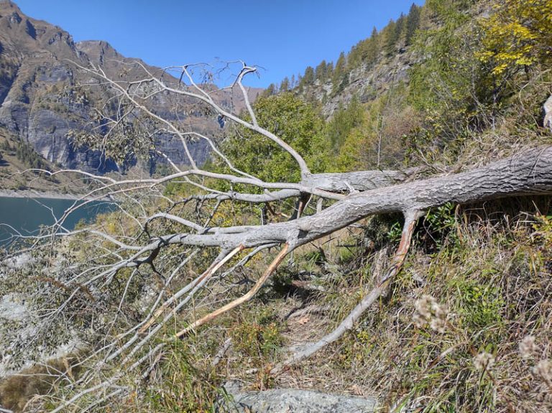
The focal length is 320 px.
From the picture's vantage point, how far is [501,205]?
2.99 metres

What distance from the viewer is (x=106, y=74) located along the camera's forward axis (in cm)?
523

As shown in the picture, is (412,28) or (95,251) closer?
(95,251)

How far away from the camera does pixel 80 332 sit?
3.86m

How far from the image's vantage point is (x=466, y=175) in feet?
9.59

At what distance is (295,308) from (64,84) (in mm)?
5207

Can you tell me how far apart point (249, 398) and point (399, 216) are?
2.41 m

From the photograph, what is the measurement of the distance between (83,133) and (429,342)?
552 cm

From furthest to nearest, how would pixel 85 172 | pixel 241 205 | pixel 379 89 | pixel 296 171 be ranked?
pixel 379 89 > pixel 296 171 > pixel 241 205 > pixel 85 172

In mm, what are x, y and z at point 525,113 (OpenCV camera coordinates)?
(3013, -1130, 3828)

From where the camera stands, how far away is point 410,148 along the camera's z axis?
15.8 feet

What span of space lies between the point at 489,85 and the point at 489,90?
13cm

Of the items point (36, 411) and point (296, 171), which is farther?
point (296, 171)

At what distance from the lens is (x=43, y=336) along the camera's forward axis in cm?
362

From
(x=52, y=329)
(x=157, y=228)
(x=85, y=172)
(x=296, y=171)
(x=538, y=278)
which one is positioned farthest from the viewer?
(x=296, y=171)

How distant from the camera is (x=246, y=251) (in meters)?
6.05

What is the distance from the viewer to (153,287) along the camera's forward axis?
4.85m

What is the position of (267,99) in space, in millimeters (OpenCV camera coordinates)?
(-436, -5653, 16703)

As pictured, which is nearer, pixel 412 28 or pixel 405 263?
pixel 405 263

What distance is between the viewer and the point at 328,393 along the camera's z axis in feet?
8.16

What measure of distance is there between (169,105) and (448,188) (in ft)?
15.6

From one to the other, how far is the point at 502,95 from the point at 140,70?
371 inches

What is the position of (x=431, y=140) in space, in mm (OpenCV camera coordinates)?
(2658, -1130, 5406)
